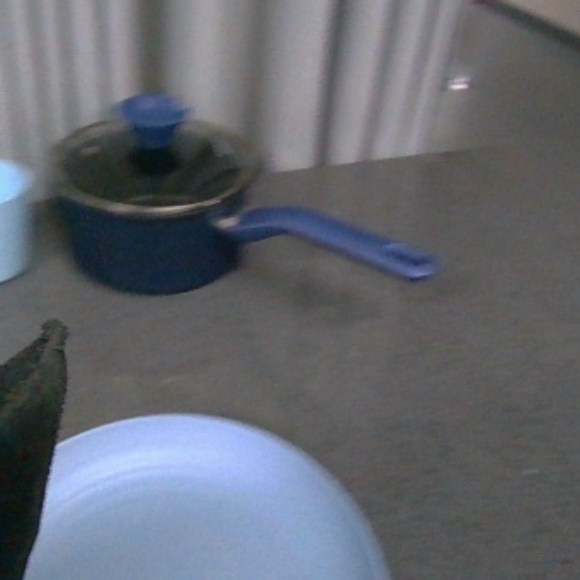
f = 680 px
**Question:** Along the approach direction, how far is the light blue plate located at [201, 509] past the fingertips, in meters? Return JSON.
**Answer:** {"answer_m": 0.175}

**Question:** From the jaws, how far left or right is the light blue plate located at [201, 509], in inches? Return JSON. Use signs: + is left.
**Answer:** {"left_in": 2.2}

